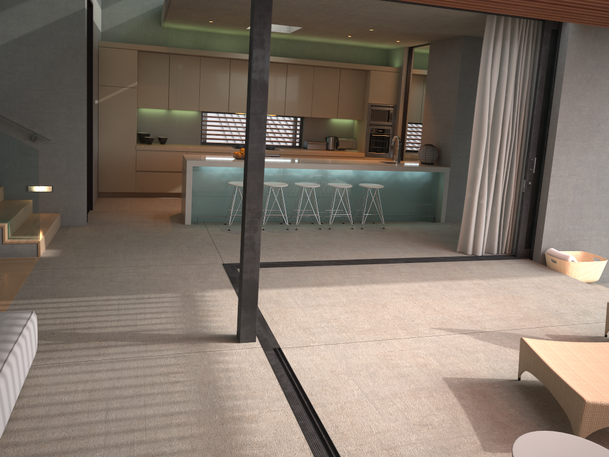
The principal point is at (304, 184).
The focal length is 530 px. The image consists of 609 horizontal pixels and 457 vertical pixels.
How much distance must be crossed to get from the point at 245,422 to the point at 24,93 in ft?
17.6

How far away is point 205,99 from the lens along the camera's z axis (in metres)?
9.33

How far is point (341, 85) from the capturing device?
1003cm

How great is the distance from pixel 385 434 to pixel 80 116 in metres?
5.52

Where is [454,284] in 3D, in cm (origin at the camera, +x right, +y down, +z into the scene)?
(156, 104, 550)

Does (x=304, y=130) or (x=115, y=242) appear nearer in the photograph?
(x=115, y=242)

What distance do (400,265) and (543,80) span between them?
9.27ft

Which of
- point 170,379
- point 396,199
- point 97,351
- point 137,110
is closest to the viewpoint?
point 170,379

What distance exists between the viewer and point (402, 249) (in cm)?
668

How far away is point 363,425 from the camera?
9.62 feet

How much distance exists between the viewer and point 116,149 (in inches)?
347

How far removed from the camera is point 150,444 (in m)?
2.63

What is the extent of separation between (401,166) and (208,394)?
18.5 ft

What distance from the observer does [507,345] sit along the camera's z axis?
13.4 feet

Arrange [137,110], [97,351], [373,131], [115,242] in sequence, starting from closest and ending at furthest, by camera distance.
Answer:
[97,351], [115,242], [137,110], [373,131]

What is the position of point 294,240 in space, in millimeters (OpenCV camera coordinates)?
(-127, 724, 6828)

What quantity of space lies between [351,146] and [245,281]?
7058 mm

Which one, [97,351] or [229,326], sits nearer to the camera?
[97,351]

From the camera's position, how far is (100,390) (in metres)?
3.09

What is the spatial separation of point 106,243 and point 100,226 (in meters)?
0.88

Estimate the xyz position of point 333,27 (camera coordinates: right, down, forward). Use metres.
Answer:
(0.44, -2.41, 8.05)

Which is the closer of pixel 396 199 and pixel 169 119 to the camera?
pixel 396 199

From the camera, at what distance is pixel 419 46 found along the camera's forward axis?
9.64 m
